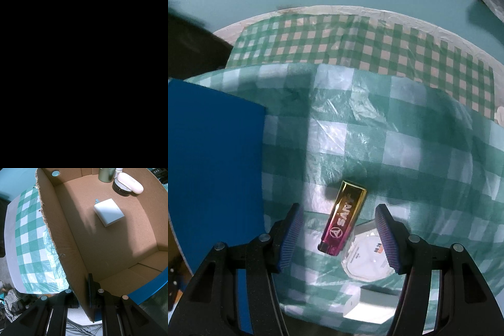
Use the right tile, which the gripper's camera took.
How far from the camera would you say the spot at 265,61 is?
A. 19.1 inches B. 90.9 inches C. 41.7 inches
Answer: A
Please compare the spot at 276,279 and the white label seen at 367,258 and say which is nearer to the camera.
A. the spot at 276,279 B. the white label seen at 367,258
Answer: B
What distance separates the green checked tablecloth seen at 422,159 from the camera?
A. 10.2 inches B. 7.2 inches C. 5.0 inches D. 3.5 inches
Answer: C
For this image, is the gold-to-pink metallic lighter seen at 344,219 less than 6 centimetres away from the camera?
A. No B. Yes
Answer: A
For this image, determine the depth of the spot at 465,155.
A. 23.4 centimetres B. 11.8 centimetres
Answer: B
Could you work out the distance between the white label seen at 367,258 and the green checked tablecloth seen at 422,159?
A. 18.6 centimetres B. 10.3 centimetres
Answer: B
